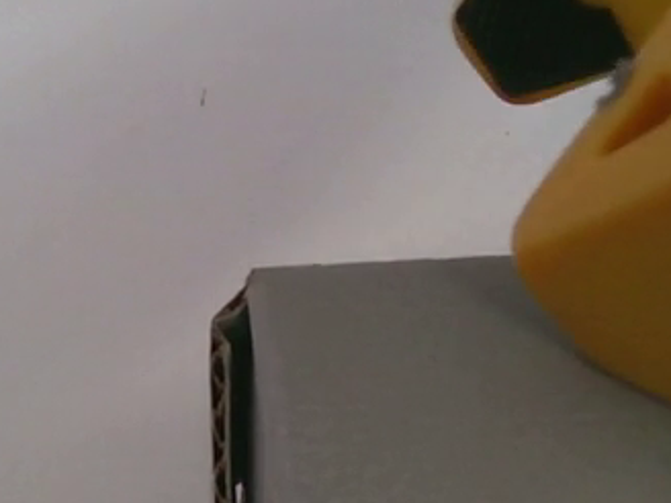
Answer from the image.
Q: need distance the surface at (545, 33) to the surface at (144, 444)
A: 103 mm
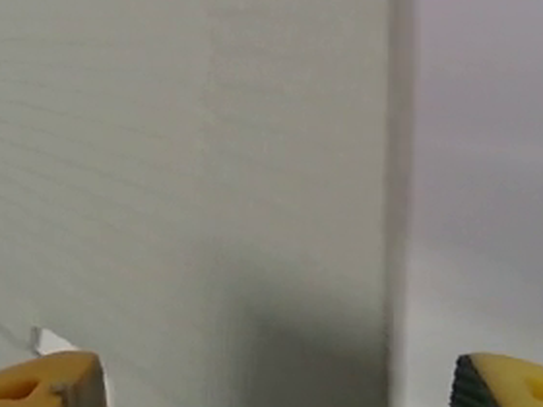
Q: need distance the surface at (526, 55) to the surface at (538, 187)
A: 69 mm
